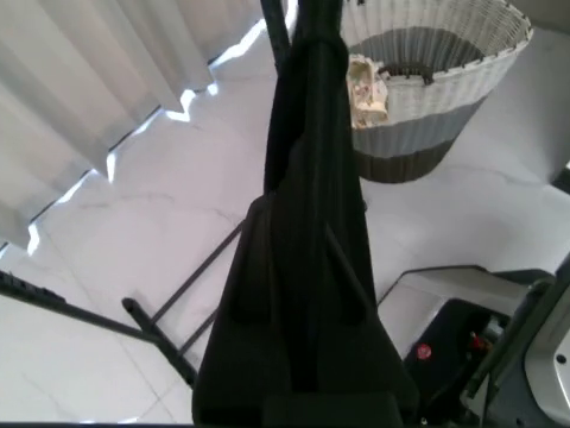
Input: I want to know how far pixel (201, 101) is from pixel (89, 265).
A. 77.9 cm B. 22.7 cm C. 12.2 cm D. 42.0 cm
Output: A
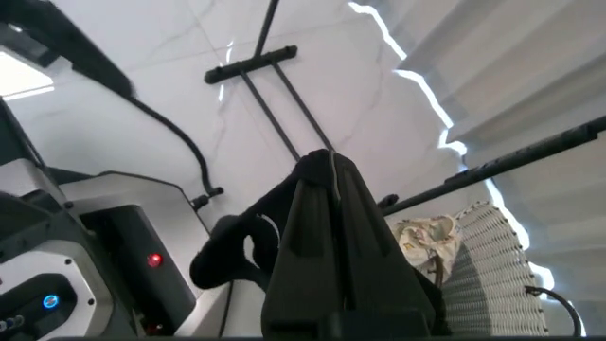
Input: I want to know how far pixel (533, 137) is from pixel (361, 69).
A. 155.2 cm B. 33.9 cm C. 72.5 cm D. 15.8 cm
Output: C
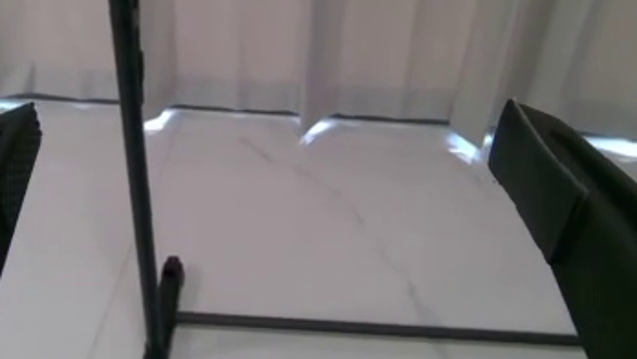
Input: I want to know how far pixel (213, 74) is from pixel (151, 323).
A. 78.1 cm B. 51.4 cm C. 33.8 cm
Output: A
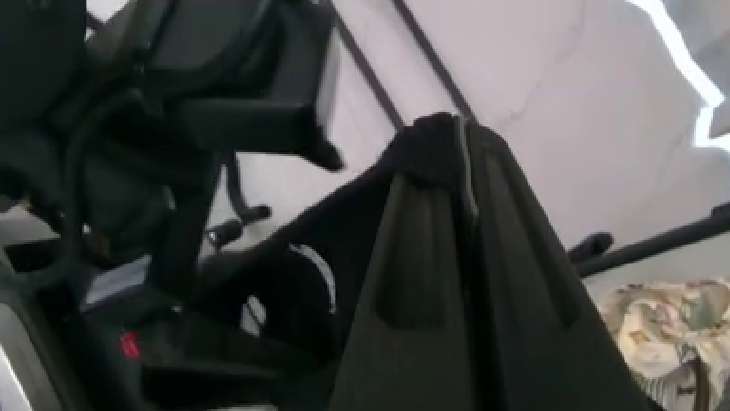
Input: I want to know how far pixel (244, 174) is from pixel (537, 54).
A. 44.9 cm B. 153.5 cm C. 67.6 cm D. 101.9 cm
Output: C
